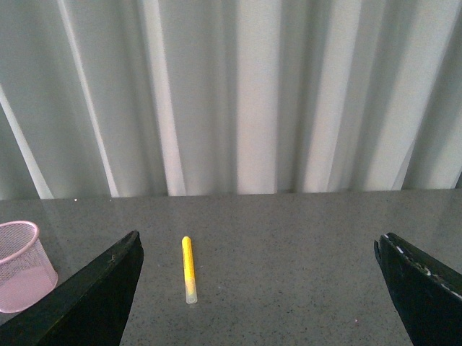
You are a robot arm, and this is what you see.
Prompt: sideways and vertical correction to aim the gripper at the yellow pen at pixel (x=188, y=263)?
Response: The planar move that aligns the end effector with the yellow pen at pixel (x=188, y=263) is 0.078 m to the left and 0.284 m down.

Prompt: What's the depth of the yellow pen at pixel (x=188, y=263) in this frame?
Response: Looking through the camera, the yellow pen at pixel (x=188, y=263) is about 0.463 m away.

